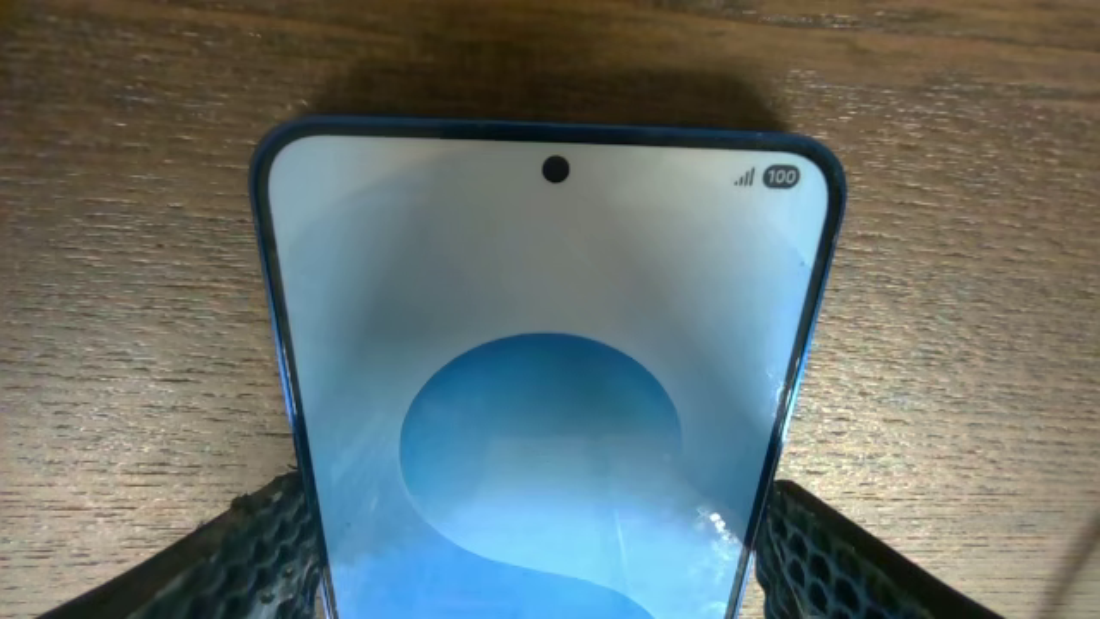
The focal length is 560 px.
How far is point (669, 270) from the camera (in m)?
0.075
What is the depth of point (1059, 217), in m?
0.087
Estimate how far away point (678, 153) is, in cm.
7.0
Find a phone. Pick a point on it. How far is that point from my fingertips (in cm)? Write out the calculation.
Where the fingertips would meet: pixel (545, 508), depth ~ 9.5 cm
Phone: pixel (547, 281), depth ~ 7.6 cm
Ahead = object depth - fingertip depth = 7.6 - 9.5 = -1.9 cm
Right of the fingertips ~ 0.0 cm
Down from the fingertips ~ -3.8 cm
Straight-line distance = sqrt(ahead**2 + right**2 + down**2) = sqrt((-1.9)**2 + 0.0**2 + (-3.8)**2) = 4.2 cm
